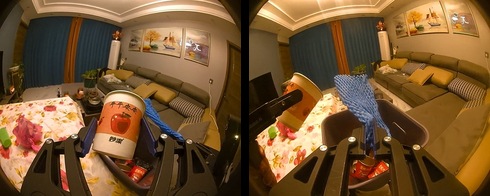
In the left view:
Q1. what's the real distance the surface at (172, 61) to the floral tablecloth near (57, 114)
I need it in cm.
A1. 226.8

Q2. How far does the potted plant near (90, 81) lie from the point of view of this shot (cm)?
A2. 127.1

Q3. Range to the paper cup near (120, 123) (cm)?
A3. 9.8

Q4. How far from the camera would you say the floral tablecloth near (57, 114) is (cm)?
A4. 35.2

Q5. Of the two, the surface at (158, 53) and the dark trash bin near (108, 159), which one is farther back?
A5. surface at (158, 53)

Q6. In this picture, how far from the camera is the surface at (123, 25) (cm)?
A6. 277.7

